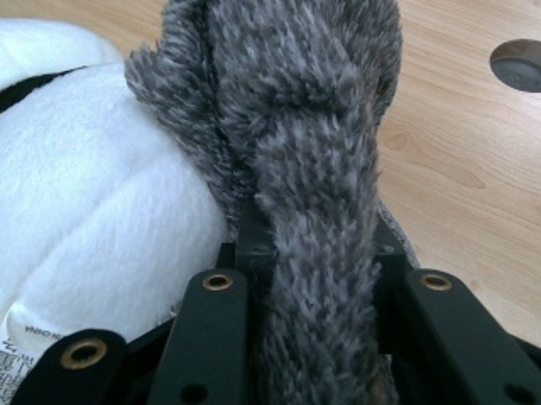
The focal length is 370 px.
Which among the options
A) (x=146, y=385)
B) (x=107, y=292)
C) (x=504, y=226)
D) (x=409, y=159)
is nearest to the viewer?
(x=146, y=385)

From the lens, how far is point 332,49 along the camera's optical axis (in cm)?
8.4

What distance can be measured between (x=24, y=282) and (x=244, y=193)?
0.073 meters

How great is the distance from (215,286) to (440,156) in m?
0.197

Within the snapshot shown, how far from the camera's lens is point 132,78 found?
0.100 metres

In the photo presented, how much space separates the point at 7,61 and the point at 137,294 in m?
0.130

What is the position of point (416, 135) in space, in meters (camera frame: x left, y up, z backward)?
(-0.095, 0.043, -0.236)

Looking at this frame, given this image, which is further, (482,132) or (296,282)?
(482,132)

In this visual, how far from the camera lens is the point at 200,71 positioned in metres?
0.094

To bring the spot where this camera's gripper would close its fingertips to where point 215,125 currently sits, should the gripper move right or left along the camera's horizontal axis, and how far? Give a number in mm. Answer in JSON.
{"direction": "left", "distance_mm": 25}

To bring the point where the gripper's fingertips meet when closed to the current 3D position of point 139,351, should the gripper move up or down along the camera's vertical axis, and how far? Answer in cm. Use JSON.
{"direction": "down", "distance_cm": 1.8}

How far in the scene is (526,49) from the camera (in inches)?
10.31

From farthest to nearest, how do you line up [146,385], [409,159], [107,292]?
[409,159]
[107,292]
[146,385]

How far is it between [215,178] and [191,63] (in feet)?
0.103

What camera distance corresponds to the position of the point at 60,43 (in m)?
0.170

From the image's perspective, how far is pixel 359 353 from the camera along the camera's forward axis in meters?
0.072

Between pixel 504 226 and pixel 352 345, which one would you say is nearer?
pixel 352 345

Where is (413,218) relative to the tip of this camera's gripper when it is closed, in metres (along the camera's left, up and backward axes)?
(-0.073, -0.001, -0.100)

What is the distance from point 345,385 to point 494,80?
0.838 feet

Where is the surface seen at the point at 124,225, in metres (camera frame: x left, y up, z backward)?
(0.047, -0.007, -0.118)

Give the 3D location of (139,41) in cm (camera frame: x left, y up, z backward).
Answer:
(10.9, 13.5, -30.6)

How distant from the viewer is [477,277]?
0.194 metres

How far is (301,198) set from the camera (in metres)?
0.081

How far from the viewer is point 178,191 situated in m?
0.105

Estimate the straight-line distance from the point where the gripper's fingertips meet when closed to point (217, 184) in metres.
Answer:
0.029

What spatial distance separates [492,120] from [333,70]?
0.662 feet
